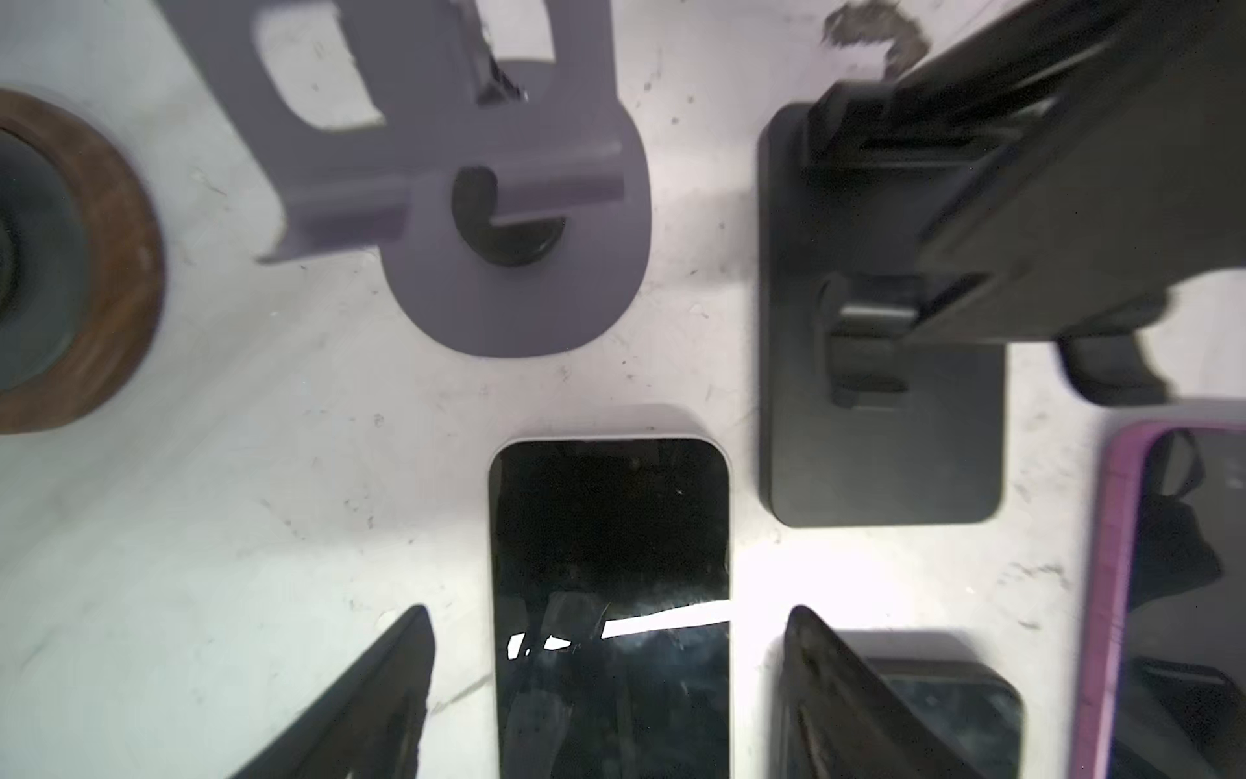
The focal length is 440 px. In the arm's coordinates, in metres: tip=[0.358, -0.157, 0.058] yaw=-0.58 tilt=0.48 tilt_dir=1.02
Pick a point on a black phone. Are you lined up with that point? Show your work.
Black phone: at (612, 580)
Spot straight below the gripper: (609, 564)
Gap right in the image ≈ 0.001 m
Gap up in the image ≈ -0.004 m
Image right, in the arm's axes = (cos(yaw), sin(yaw)) = (cos(-0.58), sin(-0.58)) = (0.836, -0.548)
Image up, in the arm's axes = (-sin(yaw), cos(yaw)) = (0.548, 0.836)
Move = gap right · image right + gap up · image up = 0.001 · (0.836, -0.548) + (-0.004) · (0.548, 0.836) = (-0.001, -0.004) m
Goal = tip + move = (0.358, -0.157) + (-0.001, -0.004) = (0.357, -0.161) m
Distance to move = √((-0.001)² + (-0.004)²) = 0.004 m
Lined up (within 0.02 m)? 0.004 < 0.02, so yes
